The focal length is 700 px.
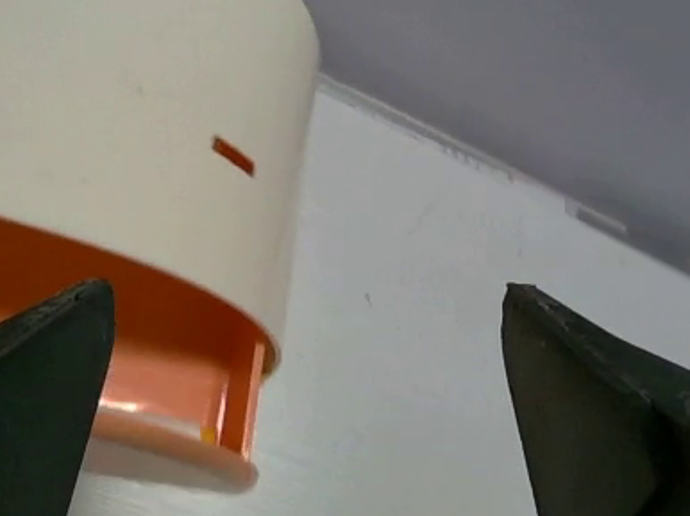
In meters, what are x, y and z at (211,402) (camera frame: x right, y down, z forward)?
(-0.054, 0.058, 0.286)

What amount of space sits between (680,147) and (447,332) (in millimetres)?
277

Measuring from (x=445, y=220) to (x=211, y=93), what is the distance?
389mm

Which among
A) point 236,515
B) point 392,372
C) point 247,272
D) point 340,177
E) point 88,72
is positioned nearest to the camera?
point 88,72

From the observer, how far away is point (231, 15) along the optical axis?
28.4cm

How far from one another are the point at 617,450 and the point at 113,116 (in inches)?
7.84

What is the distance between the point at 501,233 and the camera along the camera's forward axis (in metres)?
0.654

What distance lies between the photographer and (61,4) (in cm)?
24.3

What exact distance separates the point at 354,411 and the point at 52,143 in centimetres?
35.1

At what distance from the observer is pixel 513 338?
141 millimetres

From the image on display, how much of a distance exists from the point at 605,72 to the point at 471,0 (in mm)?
131

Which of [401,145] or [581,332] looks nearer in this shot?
[581,332]

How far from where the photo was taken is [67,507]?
0.128 metres

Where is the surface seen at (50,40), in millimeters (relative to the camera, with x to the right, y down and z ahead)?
(-102, -76, 236)

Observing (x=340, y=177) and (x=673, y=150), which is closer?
(x=340, y=177)

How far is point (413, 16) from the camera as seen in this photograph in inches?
22.31

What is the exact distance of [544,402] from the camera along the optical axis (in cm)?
12.2

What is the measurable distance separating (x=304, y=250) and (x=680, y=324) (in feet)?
1.370

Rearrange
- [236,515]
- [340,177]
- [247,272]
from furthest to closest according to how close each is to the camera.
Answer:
1. [340,177]
2. [236,515]
3. [247,272]

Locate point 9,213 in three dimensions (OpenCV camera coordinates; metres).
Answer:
(-0.101, -0.014, 0.208)

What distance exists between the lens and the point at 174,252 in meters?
0.235

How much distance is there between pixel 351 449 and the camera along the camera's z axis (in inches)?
20.16

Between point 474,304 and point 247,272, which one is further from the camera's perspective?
point 474,304
